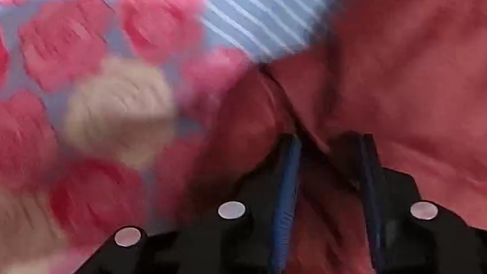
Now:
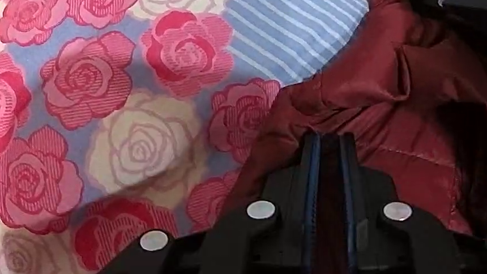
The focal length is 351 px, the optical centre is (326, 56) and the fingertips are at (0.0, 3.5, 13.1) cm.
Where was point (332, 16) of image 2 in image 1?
out of view
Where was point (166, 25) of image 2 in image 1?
out of view
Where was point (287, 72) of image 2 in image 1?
[257, 46]
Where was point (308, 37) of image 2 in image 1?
[281, 11]
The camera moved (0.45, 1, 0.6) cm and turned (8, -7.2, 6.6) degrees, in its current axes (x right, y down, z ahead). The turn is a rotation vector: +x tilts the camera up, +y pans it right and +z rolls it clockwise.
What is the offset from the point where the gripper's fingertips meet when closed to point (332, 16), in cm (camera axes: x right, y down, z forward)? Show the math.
In image 1: out of view, so can't triangulate
Depth ≈ 15.2 cm
Right of the camera = (x - centre x) · depth / focal length = (332 - 326) · 15.2 / 351 = 0.3 cm
Down from the camera = (y - centre y) · depth / focal length = (16 - 56) · 15.2 / 351 = -1.7 cm
Offset = (right, down, depth) - fingertips = (0.3, -1.7, 15.2) - (0.0, 3.5, 13.1) = (0.3, -5.2, 2.1) cm
Between the fingers? no
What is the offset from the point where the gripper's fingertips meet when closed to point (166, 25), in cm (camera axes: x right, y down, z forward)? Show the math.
In image 1: out of view, so can't triangulate
Depth ≈ 11.2 cm
Right of the camera ≈ -5.6 cm
Down from the camera ≈ -1.1 cm
Offset = (right, down, depth) - fingertips = (-5.6, -1.1, 11.2) - (0.0, 3.5, 13.1) = (-5.6, -4.6, -1.9) cm
Between the fingers? no
